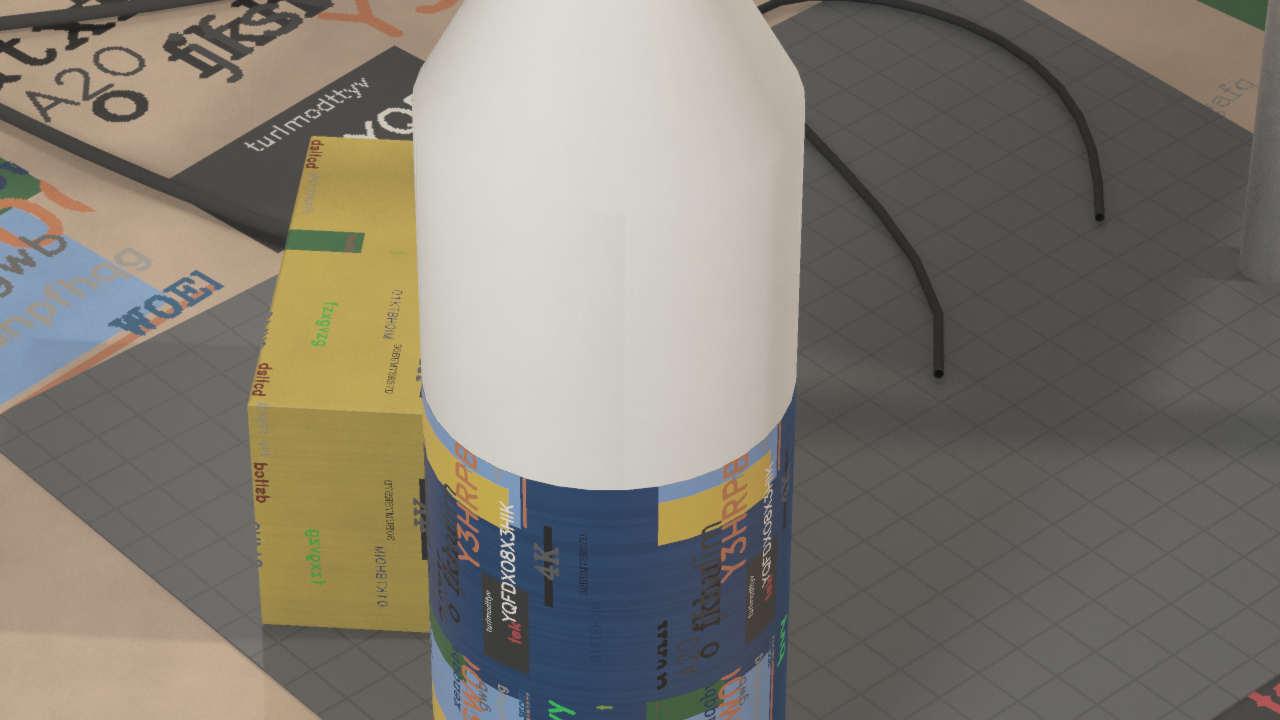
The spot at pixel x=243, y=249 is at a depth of 4 feet.
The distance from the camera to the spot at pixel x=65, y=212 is 4 feet.
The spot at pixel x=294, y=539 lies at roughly 4 feet from the camera.
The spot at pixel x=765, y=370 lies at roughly 3 feet from the camera.
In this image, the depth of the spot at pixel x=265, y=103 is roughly 4 feet.
